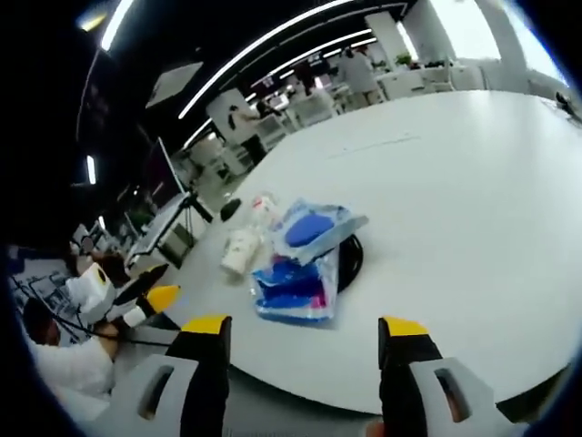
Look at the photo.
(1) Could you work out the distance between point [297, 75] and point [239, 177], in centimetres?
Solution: 243.1 centimetres
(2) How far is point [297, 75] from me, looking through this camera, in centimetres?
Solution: 249.8 centimetres
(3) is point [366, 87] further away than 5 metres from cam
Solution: no
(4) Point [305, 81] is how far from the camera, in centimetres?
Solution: 218.7 centimetres
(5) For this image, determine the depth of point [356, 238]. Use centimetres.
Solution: 27.0 centimetres
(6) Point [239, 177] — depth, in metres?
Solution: 3.927 metres
